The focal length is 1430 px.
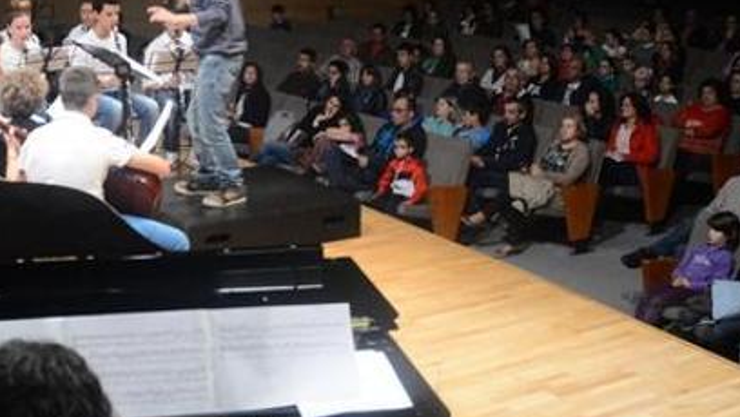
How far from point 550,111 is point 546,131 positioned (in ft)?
0.71

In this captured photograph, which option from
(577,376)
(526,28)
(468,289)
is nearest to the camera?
(577,376)

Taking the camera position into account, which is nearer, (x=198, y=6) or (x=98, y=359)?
(x=98, y=359)

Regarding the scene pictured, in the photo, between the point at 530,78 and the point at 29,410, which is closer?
the point at 29,410

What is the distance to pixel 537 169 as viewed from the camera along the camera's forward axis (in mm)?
7718

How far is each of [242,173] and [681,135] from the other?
2.50m

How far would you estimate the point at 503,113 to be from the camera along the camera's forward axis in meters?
8.71

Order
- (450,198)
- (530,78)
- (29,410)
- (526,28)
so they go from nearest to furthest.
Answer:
(29,410), (450,198), (530,78), (526,28)

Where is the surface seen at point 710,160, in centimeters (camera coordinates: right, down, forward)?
(190, -27, 809)

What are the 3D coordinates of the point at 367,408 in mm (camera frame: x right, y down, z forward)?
(-6, 391, 2799)

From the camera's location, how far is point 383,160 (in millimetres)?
8199

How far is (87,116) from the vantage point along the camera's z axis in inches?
205

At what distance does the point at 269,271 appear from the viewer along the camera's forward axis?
10.4 ft

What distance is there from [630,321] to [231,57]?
2066 millimetres

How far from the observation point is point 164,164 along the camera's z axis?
196 inches

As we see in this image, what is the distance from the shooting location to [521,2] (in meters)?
12.7

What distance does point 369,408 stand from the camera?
110 inches

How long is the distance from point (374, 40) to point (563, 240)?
3.43 m

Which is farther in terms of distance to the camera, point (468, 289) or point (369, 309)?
point (468, 289)

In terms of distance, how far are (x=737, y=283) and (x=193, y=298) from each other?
3.57 m

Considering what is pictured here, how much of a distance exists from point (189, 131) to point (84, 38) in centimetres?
136

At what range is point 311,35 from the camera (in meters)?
12.3

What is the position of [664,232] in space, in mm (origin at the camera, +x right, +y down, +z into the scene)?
(1593, 132, 7807)
